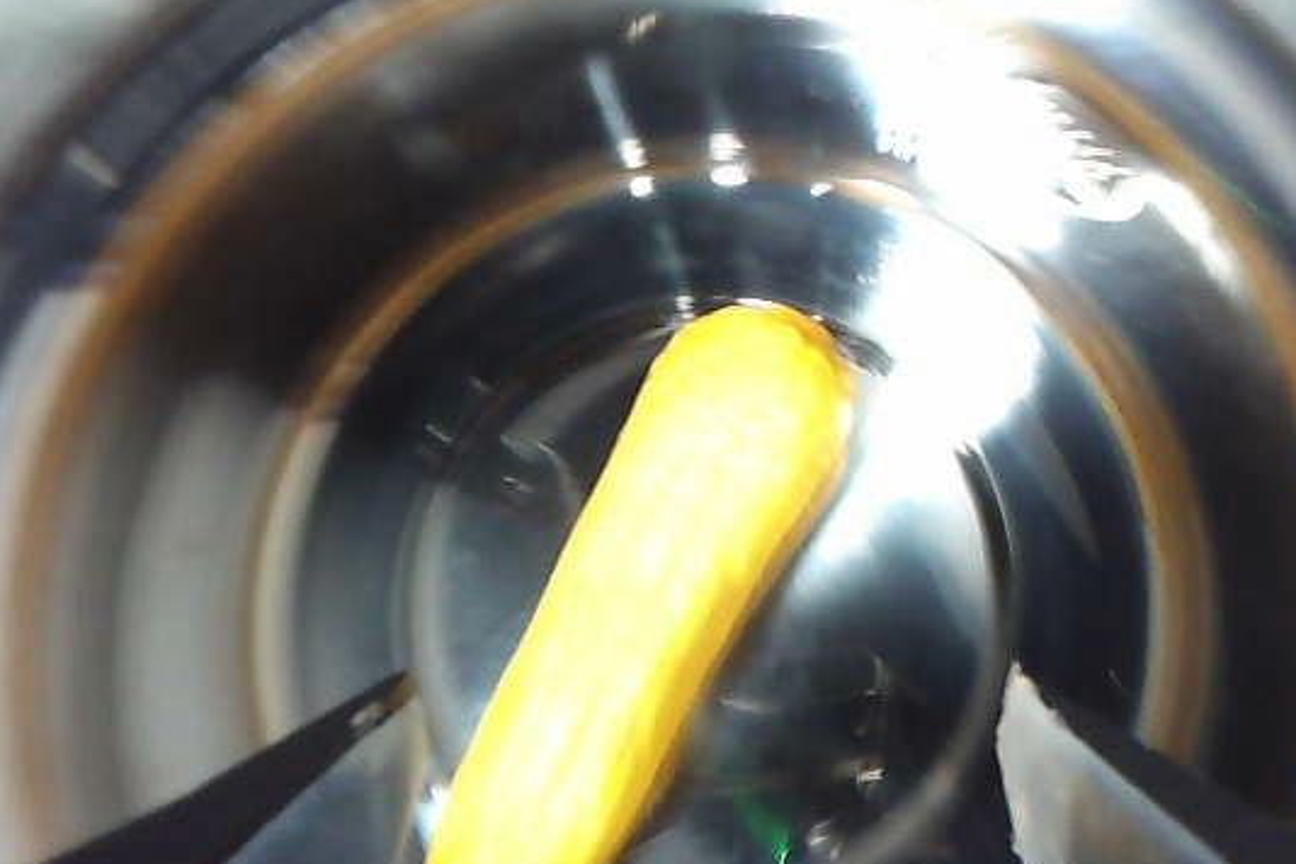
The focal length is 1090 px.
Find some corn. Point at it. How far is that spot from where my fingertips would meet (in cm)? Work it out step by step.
Where the fingertips would meet: at (712, 700), depth ≈ 13.4 cm
Corn: at (719, 479), depth ≈ 19.4 cm
Ahead = object depth − fingertip depth = 19.4 − 13.4 = 6.0 cm
Right of the fingertips ≈ 0.1 cm
Down from the fingertips ≈ -2.8 cm
Distance = √(ahead² + right² + down²) = √(6.0² + 0.1² + (-2.8)²) = 6.6 cm
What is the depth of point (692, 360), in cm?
20.4
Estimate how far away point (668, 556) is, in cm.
19.1
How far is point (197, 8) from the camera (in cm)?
17.3
